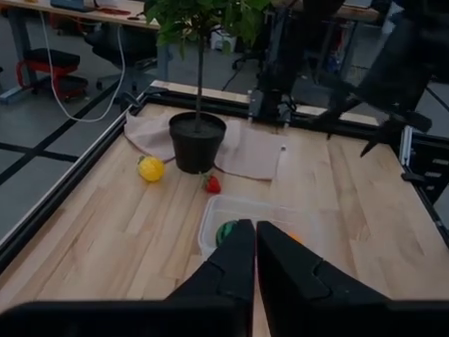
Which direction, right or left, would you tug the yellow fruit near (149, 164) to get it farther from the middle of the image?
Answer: left
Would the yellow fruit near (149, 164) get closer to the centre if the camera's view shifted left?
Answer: yes
